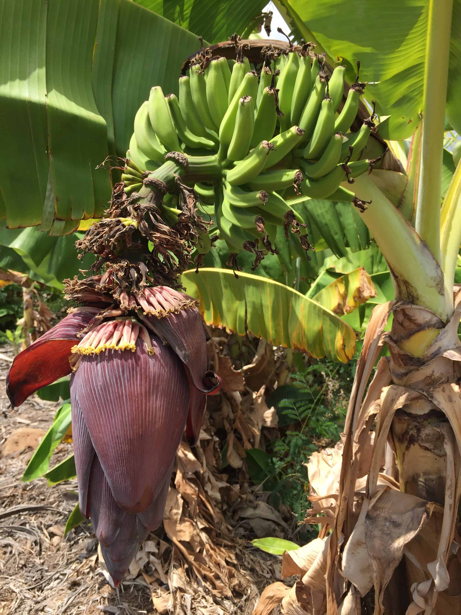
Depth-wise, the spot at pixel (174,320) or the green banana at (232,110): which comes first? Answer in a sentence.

The nearer to the camera, of the spot at pixel (174,320) and the green banana at (232,110), is the spot at pixel (174,320).

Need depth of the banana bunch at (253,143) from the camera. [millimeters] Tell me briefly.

The banana bunch at (253,143) is at a depth of 778mm.

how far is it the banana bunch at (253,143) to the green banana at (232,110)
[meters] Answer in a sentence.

The real-world distance between the banana bunch at (253,143) and the green banana at (232,110) is approximately 0.054m.

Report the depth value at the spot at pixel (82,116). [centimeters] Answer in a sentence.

From the viewpoint of this photo, the spot at pixel (82,116) is 99.0cm away.

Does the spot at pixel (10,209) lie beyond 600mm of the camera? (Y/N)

Y

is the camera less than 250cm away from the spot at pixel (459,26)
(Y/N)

Y

